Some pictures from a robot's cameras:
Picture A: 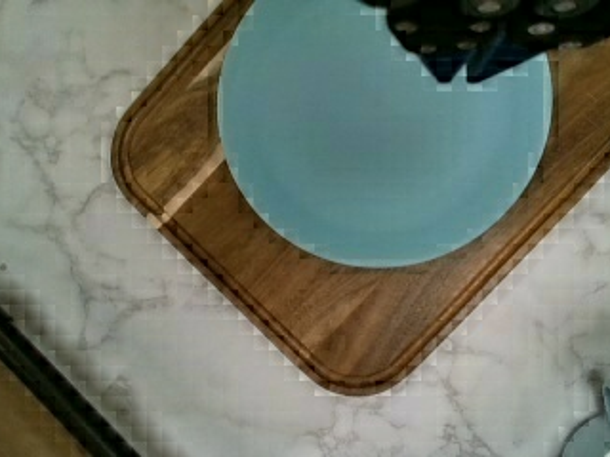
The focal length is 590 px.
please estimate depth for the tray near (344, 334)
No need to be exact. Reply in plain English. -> Along the camera's viewing axis, the tray near (344, 334) is 47 centimeters out.
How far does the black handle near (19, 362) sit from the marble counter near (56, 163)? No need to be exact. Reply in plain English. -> The vector from the marble counter near (56, 163) to the black handle near (19, 362) has a length of 18 centimeters.
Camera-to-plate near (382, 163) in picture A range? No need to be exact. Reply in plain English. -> In camera coordinates, the plate near (382, 163) in picture A has a depth of 46 centimeters.
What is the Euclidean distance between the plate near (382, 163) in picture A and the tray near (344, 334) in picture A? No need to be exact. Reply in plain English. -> Going straight from the plate near (382, 163) in picture A to the tray near (344, 334) in picture A covers 14 centimeters.
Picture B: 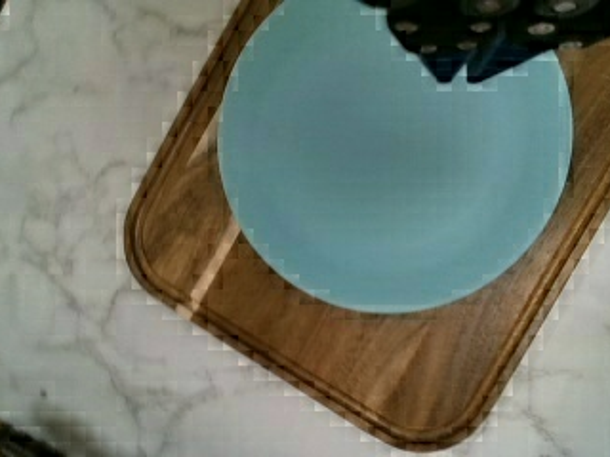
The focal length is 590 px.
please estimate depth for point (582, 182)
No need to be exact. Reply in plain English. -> Point (582, 182) has a depth from the camera of 41 centimeters.
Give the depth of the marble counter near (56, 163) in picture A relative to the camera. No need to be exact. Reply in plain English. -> The picture puts the marble counter near (56, 163) in picture A at a depth of 53 centimeters.
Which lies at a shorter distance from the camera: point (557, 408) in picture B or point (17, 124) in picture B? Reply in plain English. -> Weighing point (557, 408) in picture B against point (17, 124) in picture B for camera distance, the nearer is point (557, 408) in picture B.
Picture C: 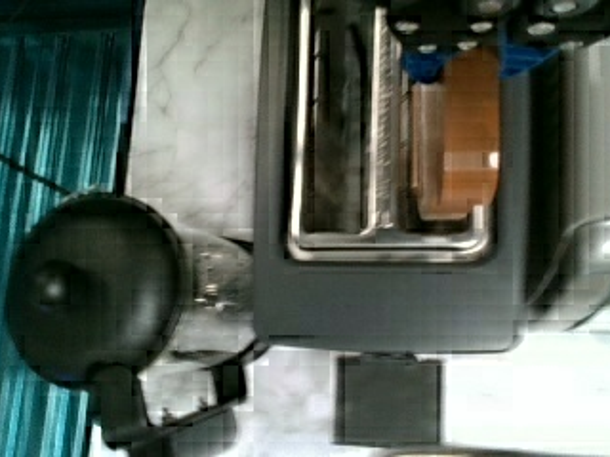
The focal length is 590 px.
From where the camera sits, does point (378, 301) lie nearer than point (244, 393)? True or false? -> True
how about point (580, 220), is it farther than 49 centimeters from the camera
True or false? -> False
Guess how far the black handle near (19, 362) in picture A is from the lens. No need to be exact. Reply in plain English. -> The camera's distance to the black handle near (19, 362) in picture A comes out to 42 centimeters.
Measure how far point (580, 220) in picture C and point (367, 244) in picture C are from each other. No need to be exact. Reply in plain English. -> The vector from point (580, 220) in picture C to point (367, 244) in picture C has a length of 10 centimeters.
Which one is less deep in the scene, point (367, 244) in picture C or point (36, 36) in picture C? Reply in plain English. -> Of point (367, 244) in picture C and point (36, 36) in picture C, nearest the camera position is point (367, 244) in picture C.
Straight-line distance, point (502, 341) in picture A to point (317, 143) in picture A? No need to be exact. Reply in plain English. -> Taking depth into account, point (502, 341) in picture A and point (317, 143) in picture A are 21 centimeters apart.
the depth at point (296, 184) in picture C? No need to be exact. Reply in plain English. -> From the lens, point (296, 184) in picture C is about 30 centimeters away.
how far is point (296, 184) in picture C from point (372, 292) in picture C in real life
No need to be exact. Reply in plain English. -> distance from point (372, 292) in picture C to point (296, 184) in picture C is roughly 7 centimeters
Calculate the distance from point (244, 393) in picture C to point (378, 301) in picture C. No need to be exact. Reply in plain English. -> The actual distance between point (244, 393) in picture C and point (378, 301) in picture C is close to 19 centimeters.
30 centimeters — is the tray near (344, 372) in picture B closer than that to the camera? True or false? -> False
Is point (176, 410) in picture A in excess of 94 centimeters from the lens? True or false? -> False
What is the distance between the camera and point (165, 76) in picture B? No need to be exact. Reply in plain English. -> The camera sees point (165, 76) in picture B at a depth of 50 centimeters.
